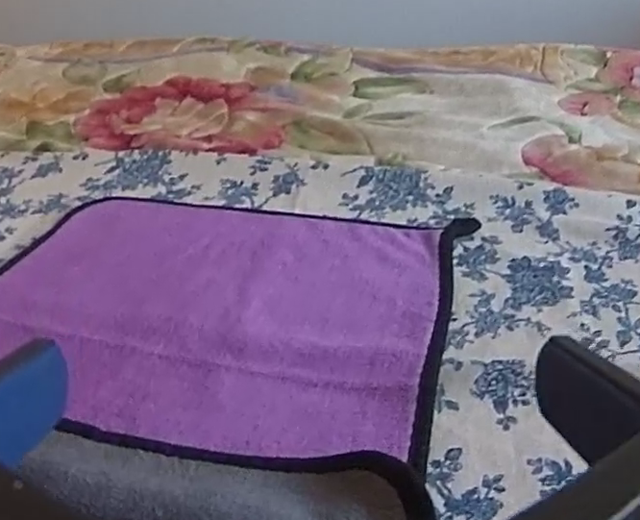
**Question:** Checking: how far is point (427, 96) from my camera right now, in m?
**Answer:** 0.856 meters or so.

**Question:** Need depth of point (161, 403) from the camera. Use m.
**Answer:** Looks like 0.338 meters.

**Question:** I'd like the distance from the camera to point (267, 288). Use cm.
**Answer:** Roughly 43.4 centimeters.

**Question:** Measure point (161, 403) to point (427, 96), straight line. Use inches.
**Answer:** Approximately 24.5 inches.

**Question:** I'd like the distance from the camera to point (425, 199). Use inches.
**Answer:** Close to 22.2 inches.

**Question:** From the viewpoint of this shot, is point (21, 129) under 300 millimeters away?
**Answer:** no

